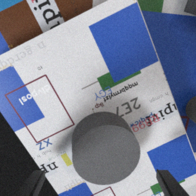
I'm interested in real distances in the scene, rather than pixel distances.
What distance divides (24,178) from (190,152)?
3.878 feet

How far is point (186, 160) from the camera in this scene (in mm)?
201

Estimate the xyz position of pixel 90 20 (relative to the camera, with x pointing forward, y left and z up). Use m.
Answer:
(0.153, 0.005, 0.053)

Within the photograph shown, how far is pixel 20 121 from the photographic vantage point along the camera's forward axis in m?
0.17

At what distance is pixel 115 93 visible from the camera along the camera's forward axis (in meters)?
0.17

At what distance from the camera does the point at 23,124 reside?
17.0 centimetres

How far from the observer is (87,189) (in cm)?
19.7

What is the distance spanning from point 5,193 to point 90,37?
1.31 metres

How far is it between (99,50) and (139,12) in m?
0.04

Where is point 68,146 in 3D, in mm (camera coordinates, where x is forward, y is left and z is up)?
(181, 24, -40)

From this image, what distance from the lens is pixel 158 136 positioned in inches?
7.44

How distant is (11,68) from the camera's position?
156 mm

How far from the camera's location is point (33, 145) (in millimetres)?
177

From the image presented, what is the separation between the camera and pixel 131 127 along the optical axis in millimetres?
183

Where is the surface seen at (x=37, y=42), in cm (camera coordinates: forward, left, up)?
(15.3, 4.2, 3.8)
